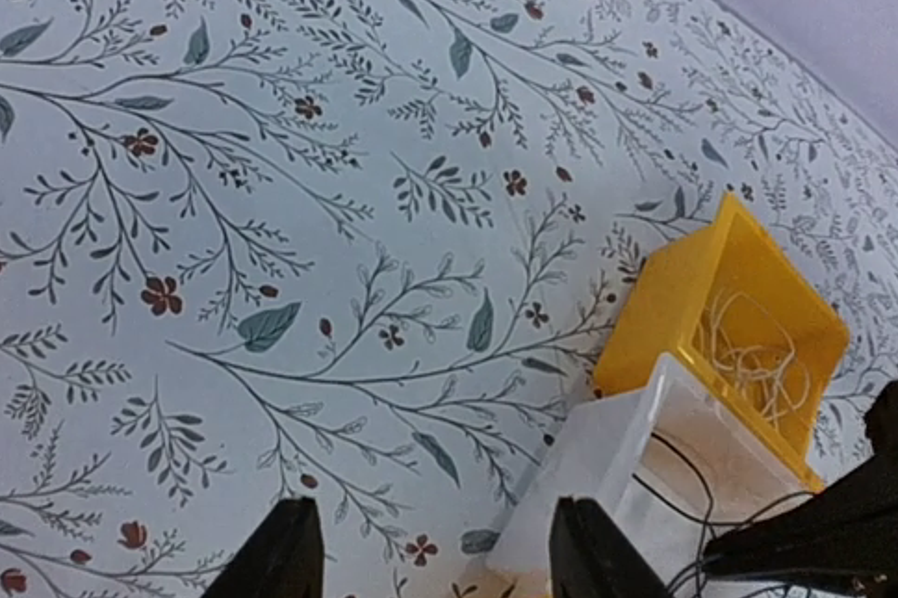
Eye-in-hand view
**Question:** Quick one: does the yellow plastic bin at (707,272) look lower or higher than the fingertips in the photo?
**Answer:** Higher

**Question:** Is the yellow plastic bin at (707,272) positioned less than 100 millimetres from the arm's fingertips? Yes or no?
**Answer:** No

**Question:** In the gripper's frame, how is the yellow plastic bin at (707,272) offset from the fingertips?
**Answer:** Right: 138 millimetres, down: 74 millimetres and forward: 198 millimetres

